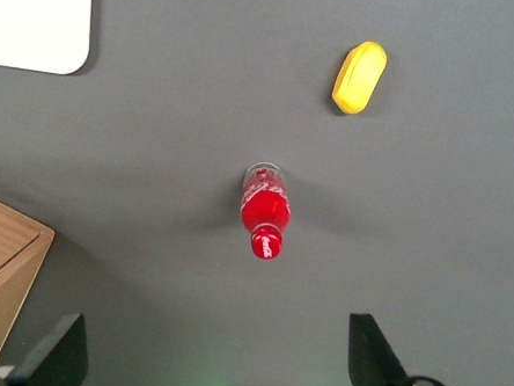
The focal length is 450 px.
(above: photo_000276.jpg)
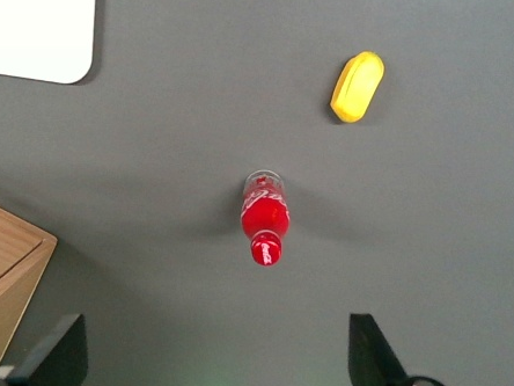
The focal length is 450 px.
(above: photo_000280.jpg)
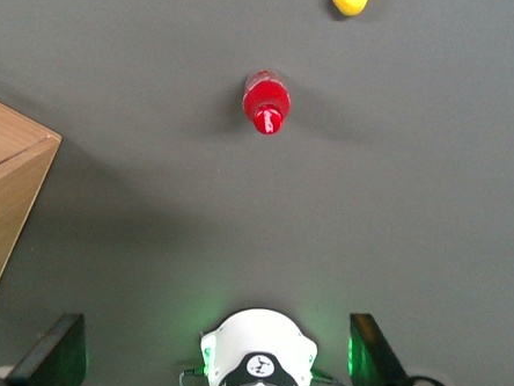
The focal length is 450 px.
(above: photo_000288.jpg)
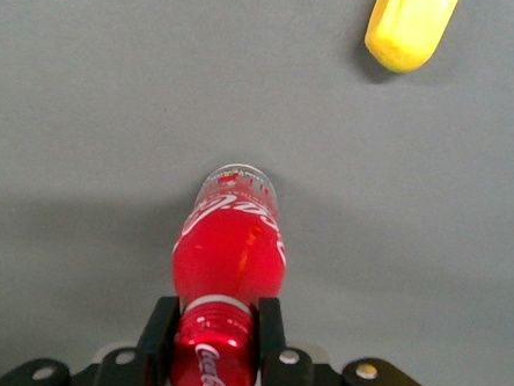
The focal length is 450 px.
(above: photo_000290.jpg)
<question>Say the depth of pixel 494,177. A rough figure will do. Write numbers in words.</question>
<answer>Three hundred sixteen millimetres.</answer>
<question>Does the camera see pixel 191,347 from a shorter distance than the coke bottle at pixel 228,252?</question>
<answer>Yep.</answer>
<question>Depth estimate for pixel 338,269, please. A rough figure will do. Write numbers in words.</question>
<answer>Three hundred thirty-three millimetres.</answer>
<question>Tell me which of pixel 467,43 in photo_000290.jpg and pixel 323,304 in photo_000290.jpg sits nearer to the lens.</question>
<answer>Pixel 467,43 in photo_000290.jpg.</answer>
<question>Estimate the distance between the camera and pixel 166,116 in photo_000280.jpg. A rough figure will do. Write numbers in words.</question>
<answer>Five hundred fifty-one millimetres.</answer>
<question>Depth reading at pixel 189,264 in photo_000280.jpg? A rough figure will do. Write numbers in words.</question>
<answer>Six hundred sixteen millimetres.</answer>
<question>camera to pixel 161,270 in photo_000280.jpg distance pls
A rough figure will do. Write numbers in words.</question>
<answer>Six hundred eighteen millimetres.</answer>
